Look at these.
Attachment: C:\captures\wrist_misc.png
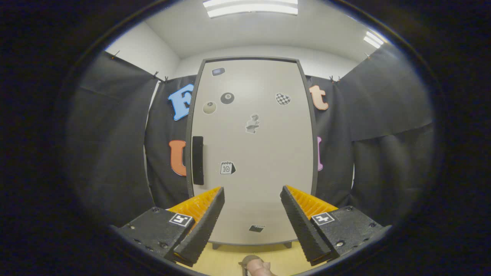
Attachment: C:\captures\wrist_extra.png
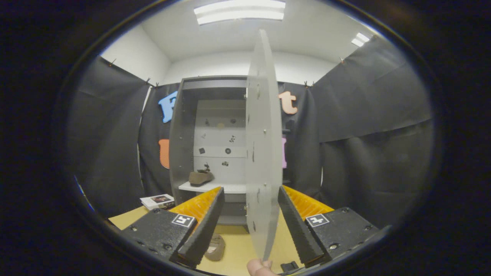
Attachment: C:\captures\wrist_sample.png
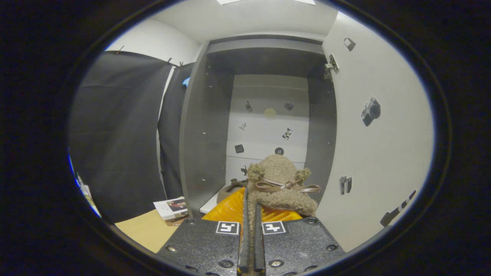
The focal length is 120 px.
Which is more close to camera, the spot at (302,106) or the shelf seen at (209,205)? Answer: The shelf seen at (209,205).
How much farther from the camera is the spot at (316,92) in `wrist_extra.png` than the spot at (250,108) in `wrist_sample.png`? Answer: 20.3 in.
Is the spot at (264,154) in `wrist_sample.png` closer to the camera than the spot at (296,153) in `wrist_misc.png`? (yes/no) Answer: No.
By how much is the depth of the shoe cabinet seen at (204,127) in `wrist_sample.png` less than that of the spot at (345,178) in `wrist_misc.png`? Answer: 15.8 in.
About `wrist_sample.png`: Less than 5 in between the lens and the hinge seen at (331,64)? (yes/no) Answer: No.
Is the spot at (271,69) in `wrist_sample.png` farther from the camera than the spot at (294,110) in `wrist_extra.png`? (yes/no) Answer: No.
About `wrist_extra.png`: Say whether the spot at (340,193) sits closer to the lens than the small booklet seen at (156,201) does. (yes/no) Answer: No.
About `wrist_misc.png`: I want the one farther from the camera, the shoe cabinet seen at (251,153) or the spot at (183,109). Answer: The spot at (183,109).
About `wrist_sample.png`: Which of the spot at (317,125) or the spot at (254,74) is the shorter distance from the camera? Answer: The spot at (317,125).
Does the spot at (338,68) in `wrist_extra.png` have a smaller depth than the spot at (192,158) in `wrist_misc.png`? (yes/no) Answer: No.
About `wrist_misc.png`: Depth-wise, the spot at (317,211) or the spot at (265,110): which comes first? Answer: The spot at (317,211).
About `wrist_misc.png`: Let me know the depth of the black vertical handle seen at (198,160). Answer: 12.3 in.
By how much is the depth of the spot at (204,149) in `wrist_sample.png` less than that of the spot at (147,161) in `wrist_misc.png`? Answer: 19.8 in.
